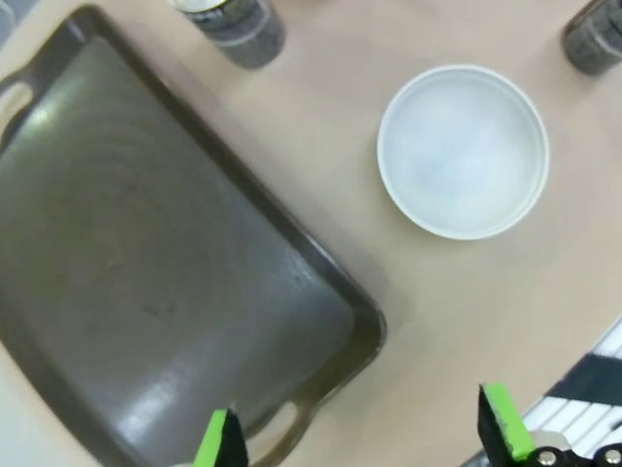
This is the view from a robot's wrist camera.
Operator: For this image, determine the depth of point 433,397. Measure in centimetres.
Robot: Approximately 31.6 cm.
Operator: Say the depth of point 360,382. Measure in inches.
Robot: 12.7 in or so.
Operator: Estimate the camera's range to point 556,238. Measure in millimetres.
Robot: Its depth is about 300 mm.
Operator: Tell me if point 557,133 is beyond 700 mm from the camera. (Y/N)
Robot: N
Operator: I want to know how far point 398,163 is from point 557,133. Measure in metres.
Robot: Best guess: 0.131 m.
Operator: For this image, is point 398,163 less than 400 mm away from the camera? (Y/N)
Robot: Y
